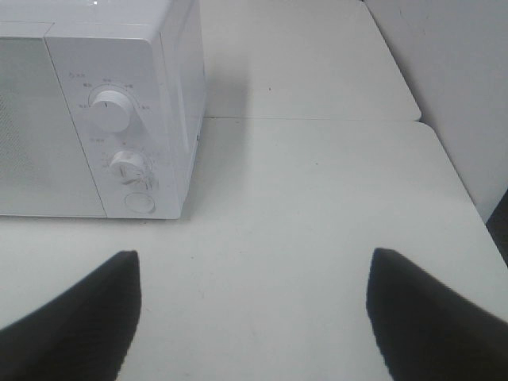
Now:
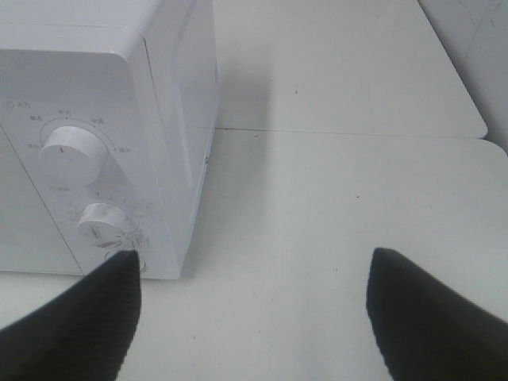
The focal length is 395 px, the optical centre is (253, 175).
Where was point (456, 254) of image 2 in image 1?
[389, 201]
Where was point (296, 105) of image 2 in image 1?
[270, 98]
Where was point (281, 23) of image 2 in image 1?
[257, 35]
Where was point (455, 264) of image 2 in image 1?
[388, 207]
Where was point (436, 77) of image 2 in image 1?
[384, 76]
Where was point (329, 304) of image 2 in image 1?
[293, 235]
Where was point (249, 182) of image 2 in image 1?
[232, 155]
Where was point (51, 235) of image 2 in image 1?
[86, 180]
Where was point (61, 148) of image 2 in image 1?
[105, 102]
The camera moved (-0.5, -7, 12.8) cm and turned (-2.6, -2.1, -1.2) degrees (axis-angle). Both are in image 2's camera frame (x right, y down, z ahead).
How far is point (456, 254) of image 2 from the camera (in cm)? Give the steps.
In image 1: (389, 201)
Lens distortion: small
With the camera's turn undone = (389, 201) rotated by (2.6, 2.1, 1.2) degrees = (405, 186)
Parallax in y = 186 - 254 = -68 px
Pixels from centre = 186 - 175 = 11 px
Depth = (focal length · move down - pixels from centre · move ahead) / parallax = (395 · (-7) - 11 · 12.8) / (-68) = (-2765 - 140.8) / (-68) = -2905.8 / (-68) = 42.7 cm
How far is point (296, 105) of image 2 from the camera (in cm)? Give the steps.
In image 1: (270, 98)
Lens distortion: small
With the camera's turn undone = (270, 98) rotated by (2.6, 2.1, 1.2) degrees = (287, 80)
Parallax in y = 80 - 105 = -25 px
Pixels from centre = 80 - 175 = -95 px
Depth = (focal length · move down - pixels from centre · move ahead) / parallax = (395 · (-7) - (-95) · 12.8) / (-25) = (-2765 - (-1216)) / (-25) = -1549 / (-25) = 62.0 cm
